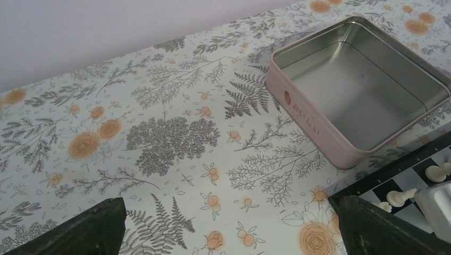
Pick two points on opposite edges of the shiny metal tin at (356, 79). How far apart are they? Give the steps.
True size ≈ 19.2 cm
Edges: (297, 121), (405, 46)
Size in pixels = √((405 − 297)² + (121 − 46)²) = 131 px
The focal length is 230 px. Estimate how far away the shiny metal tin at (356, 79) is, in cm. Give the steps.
Distance from the camera = focal length × true size / size in pixels = 230 × 19.2 / 131 = 33.7 cm
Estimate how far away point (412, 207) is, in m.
0.259
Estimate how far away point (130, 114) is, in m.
0.343
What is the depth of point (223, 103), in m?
0.351
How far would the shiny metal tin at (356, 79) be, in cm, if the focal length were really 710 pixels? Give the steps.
Distance from the camera = focal length × true size / size in pixels = 710 × 19.2 / 131 = 104.1 cm
